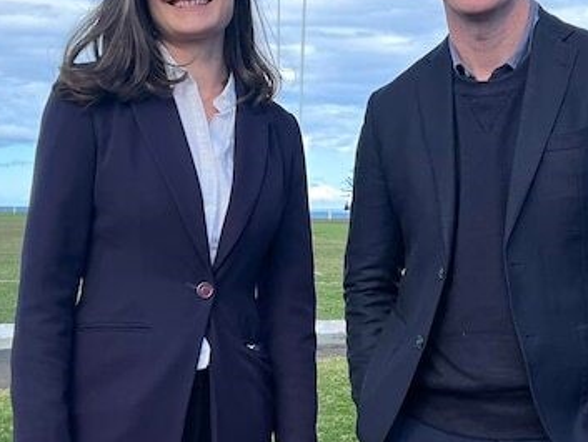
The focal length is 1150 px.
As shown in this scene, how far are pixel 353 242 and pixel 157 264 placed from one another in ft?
2.02

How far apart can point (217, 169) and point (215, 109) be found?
15 centimetres

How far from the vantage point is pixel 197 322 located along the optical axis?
7.44 ft

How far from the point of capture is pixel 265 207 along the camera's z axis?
2422 mm

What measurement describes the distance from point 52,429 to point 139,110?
2.11 ft

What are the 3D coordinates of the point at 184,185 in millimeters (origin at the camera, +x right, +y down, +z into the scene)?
(-217, -69, 2289)

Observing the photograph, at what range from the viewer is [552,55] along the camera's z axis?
2.47m

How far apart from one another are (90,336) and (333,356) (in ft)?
28.6

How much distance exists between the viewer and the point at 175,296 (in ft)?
7.45

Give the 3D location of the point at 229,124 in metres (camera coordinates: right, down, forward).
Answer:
(-0.14, -0.20, 2.45)

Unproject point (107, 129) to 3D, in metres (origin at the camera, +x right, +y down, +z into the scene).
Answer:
(-0.37, -0.18, 2.28)

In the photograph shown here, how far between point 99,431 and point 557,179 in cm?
106

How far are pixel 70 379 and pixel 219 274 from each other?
355 millimetres

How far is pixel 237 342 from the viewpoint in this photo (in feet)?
7.69

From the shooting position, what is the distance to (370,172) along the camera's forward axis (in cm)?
266

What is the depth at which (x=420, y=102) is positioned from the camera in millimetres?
2572

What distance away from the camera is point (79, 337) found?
2.26m

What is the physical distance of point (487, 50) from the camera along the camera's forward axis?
2546mm
